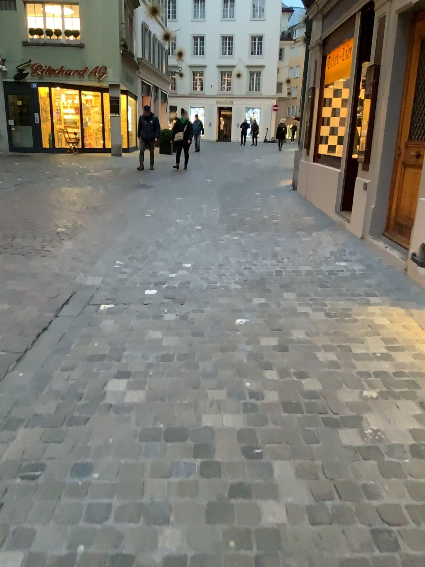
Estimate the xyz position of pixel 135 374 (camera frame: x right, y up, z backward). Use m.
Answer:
(-0.41, -0.52, -2.51)

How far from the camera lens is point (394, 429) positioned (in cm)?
203

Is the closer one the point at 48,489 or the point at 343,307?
the point at 48,489

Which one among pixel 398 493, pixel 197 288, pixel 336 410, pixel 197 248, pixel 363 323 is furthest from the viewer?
pixel 197 248

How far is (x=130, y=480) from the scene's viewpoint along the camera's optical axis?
1748 mm

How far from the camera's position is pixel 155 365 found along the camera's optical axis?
2.60 metres

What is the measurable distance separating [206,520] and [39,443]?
0.81 metres

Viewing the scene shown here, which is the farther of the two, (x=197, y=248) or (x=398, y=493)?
(x=197, y=248)

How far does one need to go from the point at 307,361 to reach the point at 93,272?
7.40 ft

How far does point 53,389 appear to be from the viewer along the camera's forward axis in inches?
93.0

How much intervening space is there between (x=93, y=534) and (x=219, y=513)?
42 centimetres

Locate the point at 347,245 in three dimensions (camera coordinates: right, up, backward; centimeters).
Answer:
(142, 33, -490)

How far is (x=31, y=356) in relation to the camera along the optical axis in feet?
8.82

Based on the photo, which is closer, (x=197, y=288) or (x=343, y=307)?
(x=343, y=307)

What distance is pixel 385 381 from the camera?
2.40 metres

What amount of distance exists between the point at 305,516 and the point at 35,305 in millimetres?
2477

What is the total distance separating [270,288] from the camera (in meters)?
3.77

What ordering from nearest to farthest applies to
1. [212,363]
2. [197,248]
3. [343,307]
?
[212,363] → [343,307] → [197,248]

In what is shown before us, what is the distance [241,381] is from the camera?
95.8 inches

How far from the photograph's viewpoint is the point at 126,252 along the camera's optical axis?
4.72 metres

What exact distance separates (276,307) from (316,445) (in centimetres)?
151

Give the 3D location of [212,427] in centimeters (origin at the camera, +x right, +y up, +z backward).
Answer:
(0, -66, -206)

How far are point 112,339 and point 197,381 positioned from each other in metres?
0.74
